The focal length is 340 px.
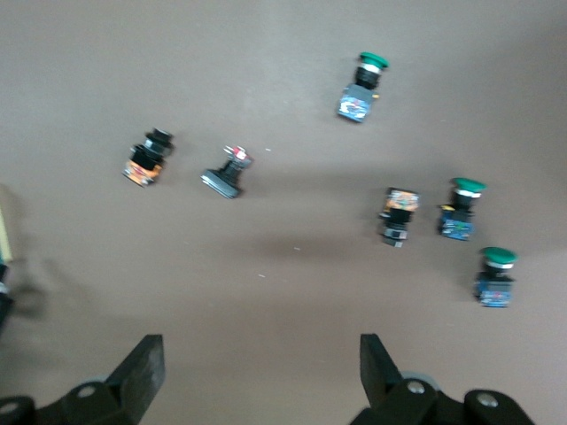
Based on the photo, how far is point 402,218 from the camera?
44.8 cm

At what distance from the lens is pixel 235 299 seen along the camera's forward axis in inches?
20.30

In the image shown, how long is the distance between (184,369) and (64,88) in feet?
1.482

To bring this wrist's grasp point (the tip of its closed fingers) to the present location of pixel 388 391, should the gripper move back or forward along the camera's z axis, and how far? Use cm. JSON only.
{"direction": "back", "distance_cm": 5.2}

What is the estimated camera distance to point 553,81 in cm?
41.7

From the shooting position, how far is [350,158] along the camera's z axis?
0.454 meters

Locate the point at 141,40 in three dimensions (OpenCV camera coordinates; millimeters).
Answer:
(-185, -222, 435)

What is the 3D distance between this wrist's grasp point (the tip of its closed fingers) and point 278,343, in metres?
0.391

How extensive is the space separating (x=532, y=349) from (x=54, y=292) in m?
0.733

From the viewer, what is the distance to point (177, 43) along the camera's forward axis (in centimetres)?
43.3

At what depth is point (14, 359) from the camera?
56.7 cm

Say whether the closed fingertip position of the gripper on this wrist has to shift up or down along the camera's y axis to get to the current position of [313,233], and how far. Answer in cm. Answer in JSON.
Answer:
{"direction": "up", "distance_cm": 3.3}

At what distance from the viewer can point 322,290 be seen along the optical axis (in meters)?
0.503

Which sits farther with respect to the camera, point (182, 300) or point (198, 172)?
point (182, 300)

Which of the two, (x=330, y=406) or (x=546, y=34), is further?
(x=330, y=406)

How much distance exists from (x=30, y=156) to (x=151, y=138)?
0.641ft

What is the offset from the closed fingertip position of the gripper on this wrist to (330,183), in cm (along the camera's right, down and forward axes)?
(7.0, -10.1, 30.0)

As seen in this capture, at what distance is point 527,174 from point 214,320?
1.588ft

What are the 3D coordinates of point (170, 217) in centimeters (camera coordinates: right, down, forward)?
(-16.5, 0.5, 49.0)

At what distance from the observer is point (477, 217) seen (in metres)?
0.463

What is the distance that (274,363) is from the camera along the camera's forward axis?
53.8 cm

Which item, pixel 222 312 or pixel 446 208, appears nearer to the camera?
pixel 446 208

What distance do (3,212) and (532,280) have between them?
0.773 metres

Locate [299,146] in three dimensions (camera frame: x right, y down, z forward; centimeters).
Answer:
(1.9, -8.9, 45.5)

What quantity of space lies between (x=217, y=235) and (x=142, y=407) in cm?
36.8
